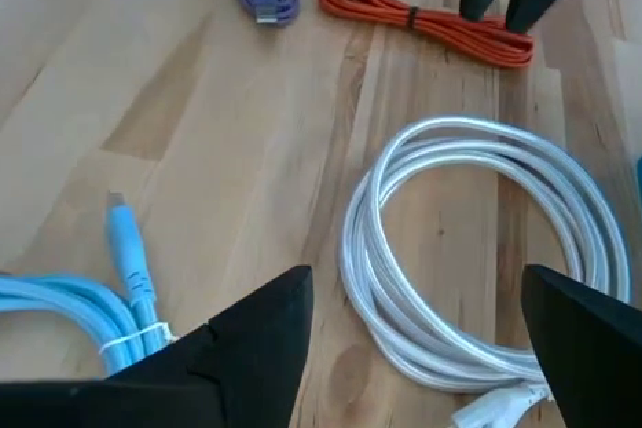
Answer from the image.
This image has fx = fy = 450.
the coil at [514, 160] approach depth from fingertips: 15.5 centimetres
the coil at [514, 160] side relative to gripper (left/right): right
